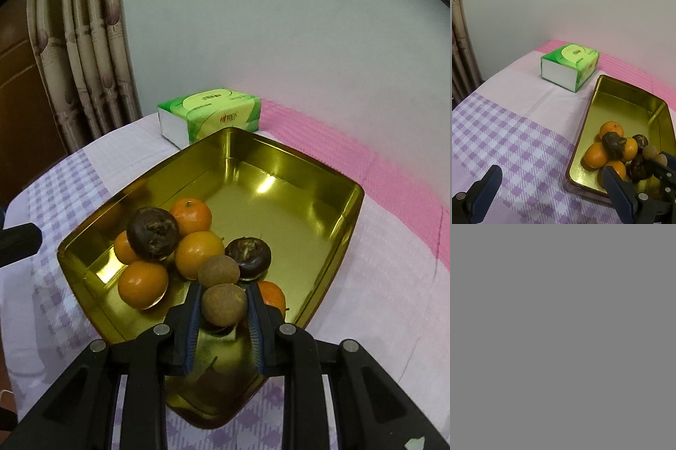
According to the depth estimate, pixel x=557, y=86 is 32.6 centimetres from the camera.
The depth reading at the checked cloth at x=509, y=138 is 22.3 centimetres.
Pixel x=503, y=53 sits 71.8 centimetres from the camera.
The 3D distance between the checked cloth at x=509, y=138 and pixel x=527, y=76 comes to 18.0 centimetres.
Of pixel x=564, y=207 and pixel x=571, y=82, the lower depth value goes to pixel x=564, y=207.
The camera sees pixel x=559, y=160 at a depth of 20.4 centimetres.
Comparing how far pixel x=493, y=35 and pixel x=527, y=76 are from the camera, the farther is pixel x=493, y=35.
